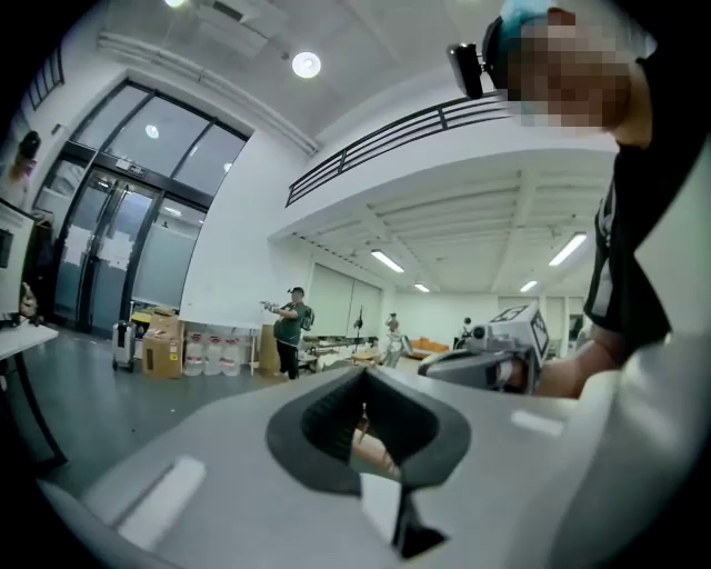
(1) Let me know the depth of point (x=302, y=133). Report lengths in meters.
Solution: I'd say 2.9m.
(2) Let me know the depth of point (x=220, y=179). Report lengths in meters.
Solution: I'd say 2.4m.
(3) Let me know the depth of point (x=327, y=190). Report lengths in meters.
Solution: I'd say 2.1m.
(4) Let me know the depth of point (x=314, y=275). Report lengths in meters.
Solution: I'd say 4.2m.
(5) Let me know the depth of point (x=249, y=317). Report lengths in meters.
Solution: I'd say 2.8m.
